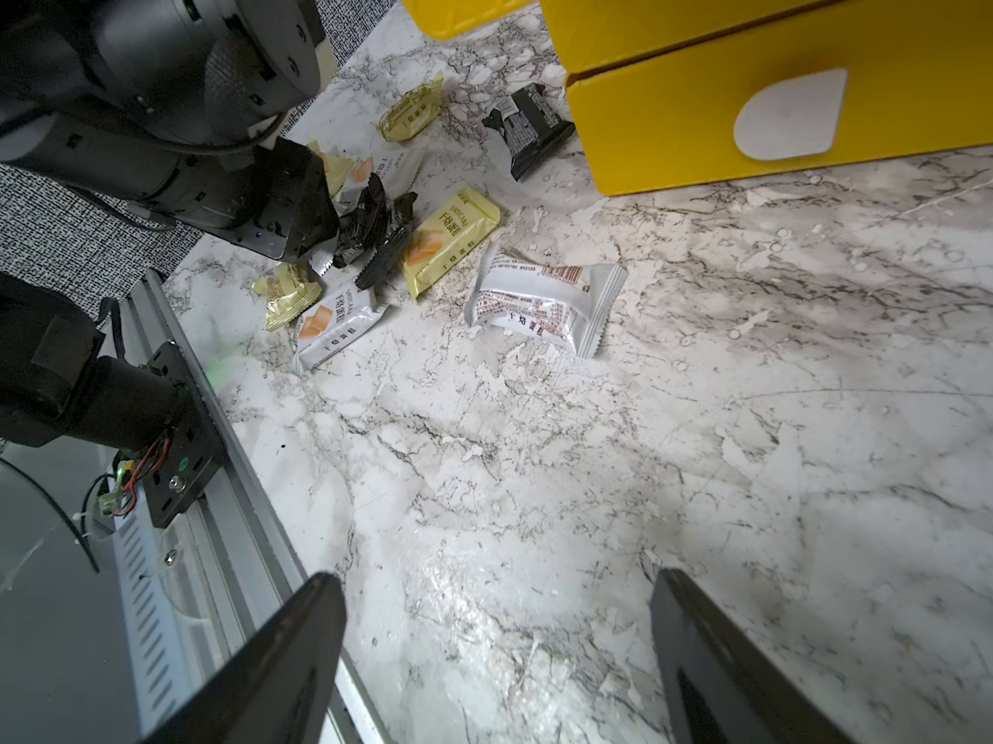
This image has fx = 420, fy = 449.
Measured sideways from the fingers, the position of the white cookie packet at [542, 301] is one inch right.
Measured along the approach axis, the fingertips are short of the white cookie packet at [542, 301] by six inches.
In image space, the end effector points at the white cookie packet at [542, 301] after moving up.
